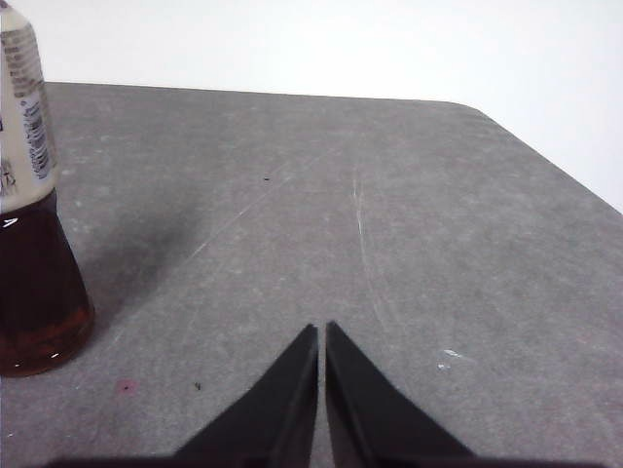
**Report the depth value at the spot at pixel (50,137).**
The depth is 198 mm.

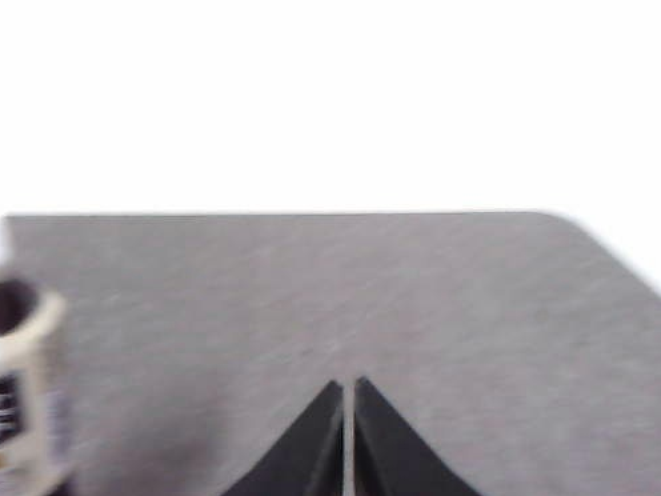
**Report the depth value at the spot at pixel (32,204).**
The depth is 674 mm.

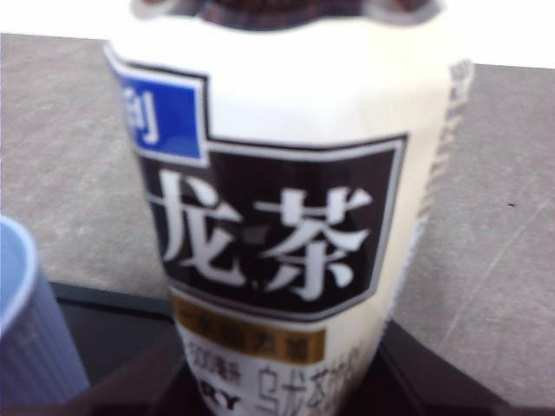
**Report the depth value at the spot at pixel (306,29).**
The depth is 46 mm.

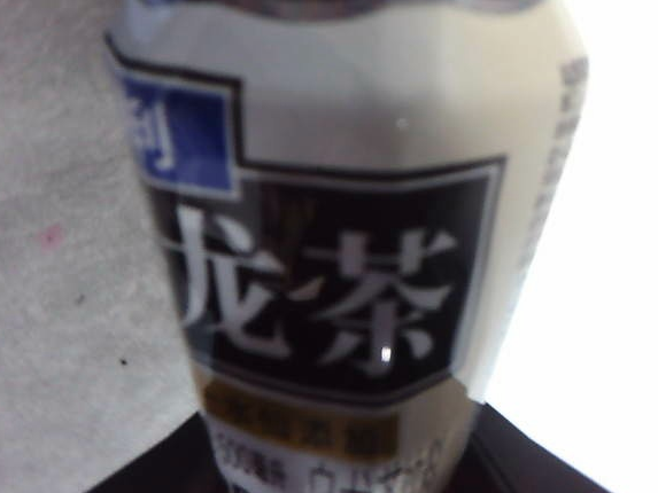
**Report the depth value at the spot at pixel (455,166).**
The depth is 110 mm.

